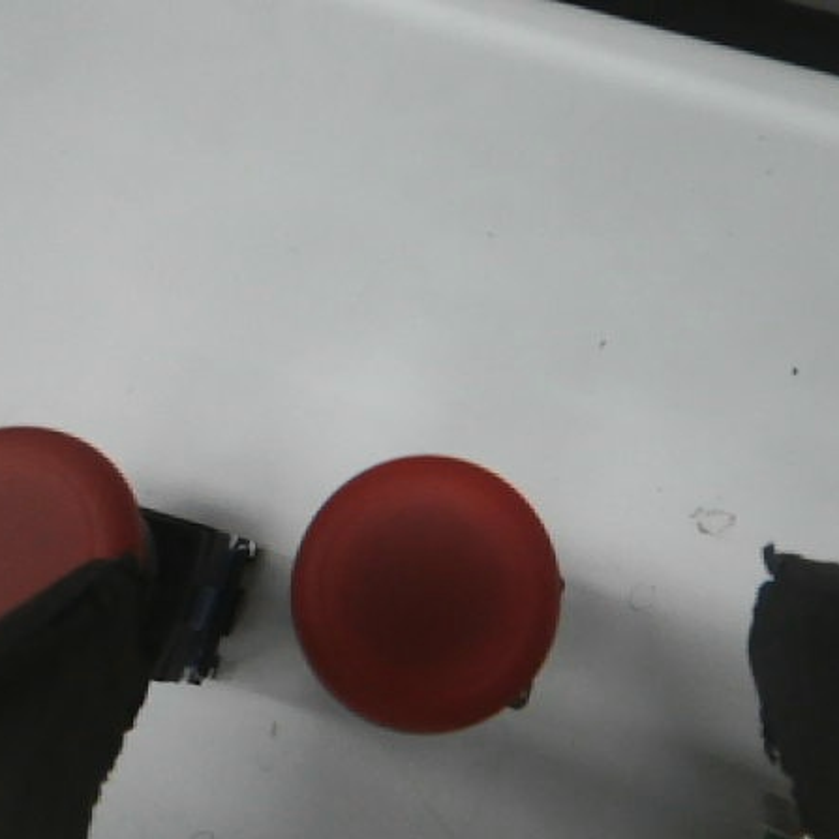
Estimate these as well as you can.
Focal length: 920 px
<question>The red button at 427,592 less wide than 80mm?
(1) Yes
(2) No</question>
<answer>1</answer>
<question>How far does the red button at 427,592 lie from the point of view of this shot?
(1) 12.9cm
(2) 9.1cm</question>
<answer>1</answer>
